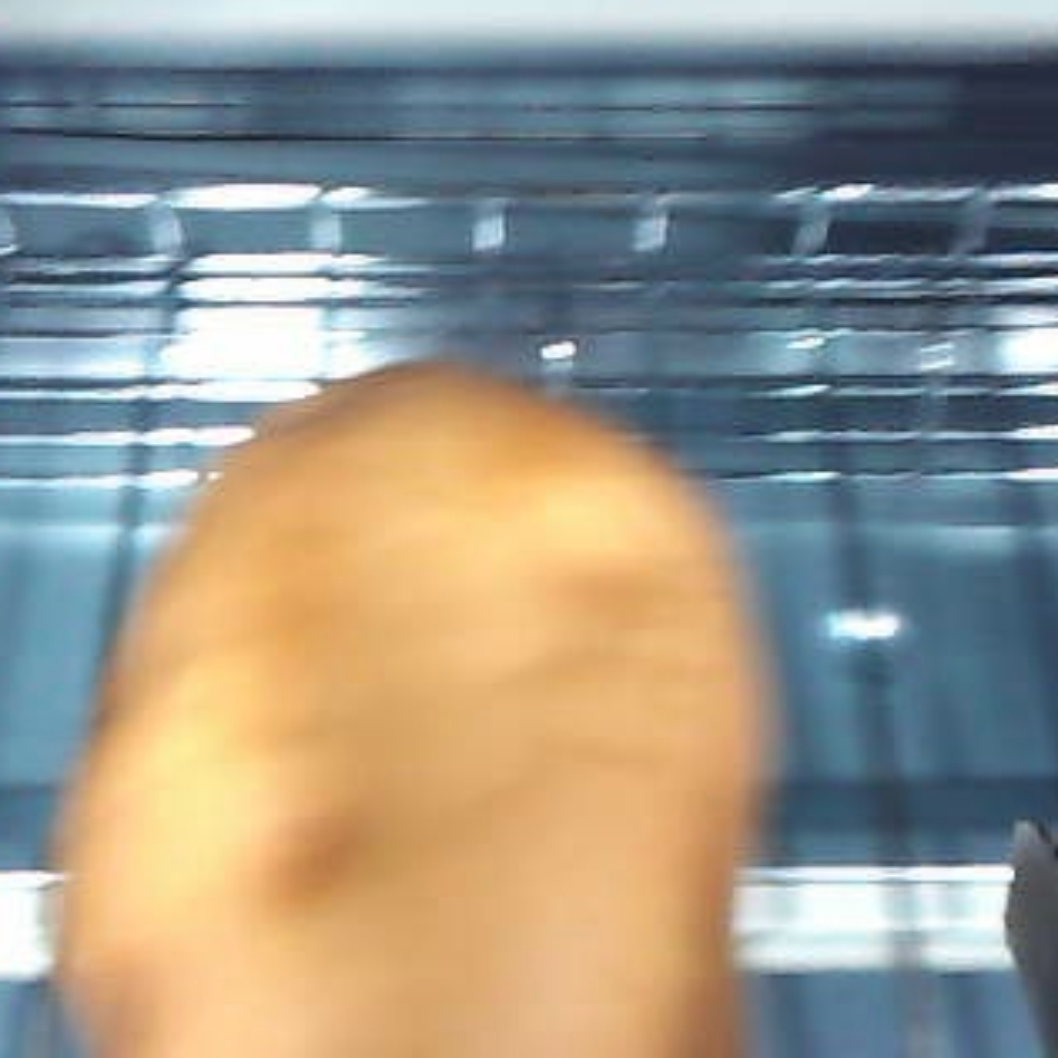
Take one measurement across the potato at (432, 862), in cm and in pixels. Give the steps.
Real span ≈ 6.5 cm
Endpoints: (62, 828), (735, 891)
Span in the image = √((735 − 62)² + (891 − 828)²) = 676 px
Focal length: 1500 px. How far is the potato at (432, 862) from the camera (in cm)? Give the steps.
Distance from the camera = focal length × real span ÷ span in the image = 1500 × 6.5 ÷ 676 = 14.4 cm
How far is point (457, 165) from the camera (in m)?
0.263
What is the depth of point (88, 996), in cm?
9.9
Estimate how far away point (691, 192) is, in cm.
26.4
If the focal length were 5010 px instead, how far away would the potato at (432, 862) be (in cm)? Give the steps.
Distance from the camera = focal length × real span ÷ span in the image = 5010 × 6.5 ÷ 676 = 48.2 cm
